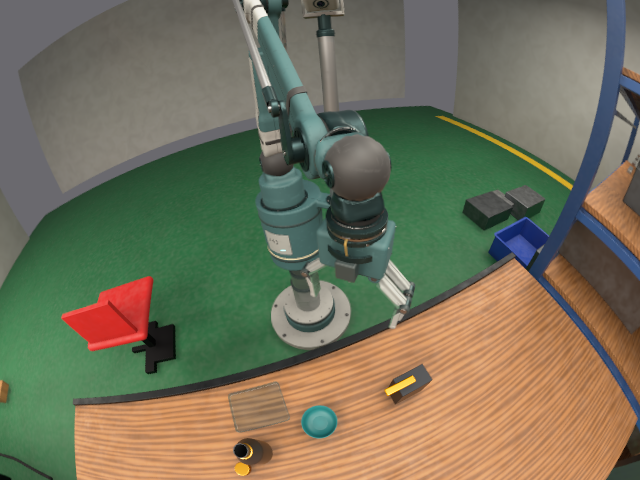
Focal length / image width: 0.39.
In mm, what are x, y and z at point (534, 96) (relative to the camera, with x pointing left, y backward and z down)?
(-4333, -3190, -2899)

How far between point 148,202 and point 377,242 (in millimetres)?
4101

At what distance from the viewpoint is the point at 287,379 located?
73.5 cm

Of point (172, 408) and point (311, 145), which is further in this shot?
point (172, 408)

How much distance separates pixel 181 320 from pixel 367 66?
805.3 centimetres

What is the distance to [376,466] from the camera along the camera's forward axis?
49.7cm

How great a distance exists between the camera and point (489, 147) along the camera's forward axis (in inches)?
155.06

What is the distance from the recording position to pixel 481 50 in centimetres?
381.5

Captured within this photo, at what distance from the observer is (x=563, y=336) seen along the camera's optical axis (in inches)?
25.68

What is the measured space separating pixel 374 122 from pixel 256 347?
5094 mm

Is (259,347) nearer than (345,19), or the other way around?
(259,347)

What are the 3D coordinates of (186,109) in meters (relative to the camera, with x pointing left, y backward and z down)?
(3.606, -5.534, -3.525)

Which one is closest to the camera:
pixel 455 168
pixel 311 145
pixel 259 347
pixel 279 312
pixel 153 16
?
pixel 311 145

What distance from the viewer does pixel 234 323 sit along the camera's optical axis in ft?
5.607

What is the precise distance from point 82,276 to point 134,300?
2.027m

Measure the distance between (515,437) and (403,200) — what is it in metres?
2.508

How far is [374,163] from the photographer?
268mm

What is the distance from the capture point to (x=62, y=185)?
4.860 meters

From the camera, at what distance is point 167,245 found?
2455mm

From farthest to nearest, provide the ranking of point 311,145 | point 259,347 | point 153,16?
point 153,16 > point 259,347 > point 311,145

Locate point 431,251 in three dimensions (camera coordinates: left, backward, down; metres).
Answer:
(-0.985, -2.083, 0.102)

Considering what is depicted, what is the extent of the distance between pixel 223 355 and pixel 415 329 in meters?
1.301
